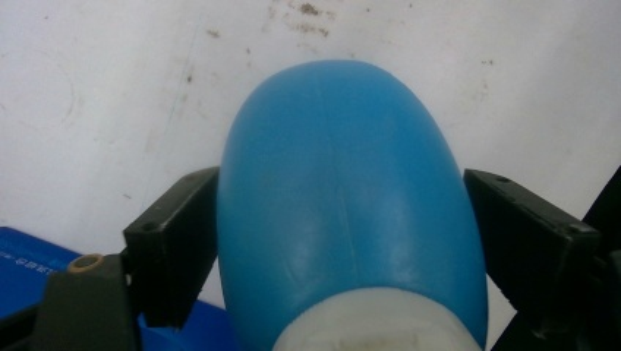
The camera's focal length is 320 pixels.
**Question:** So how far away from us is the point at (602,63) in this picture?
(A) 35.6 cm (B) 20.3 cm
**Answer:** B

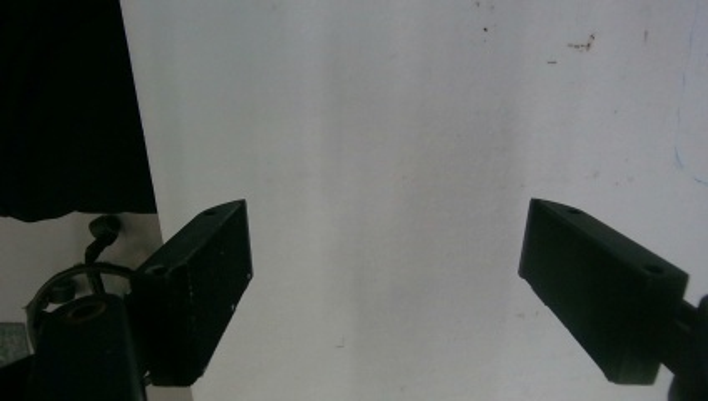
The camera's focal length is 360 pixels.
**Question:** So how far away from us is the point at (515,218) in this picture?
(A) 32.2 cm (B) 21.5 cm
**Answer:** B

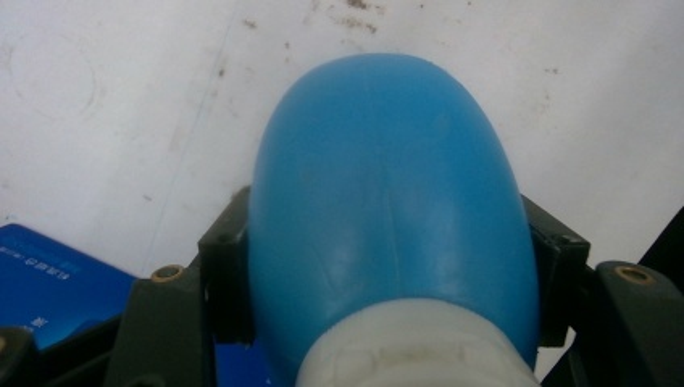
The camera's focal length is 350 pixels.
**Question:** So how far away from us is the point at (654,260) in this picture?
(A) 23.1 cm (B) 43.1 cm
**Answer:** A

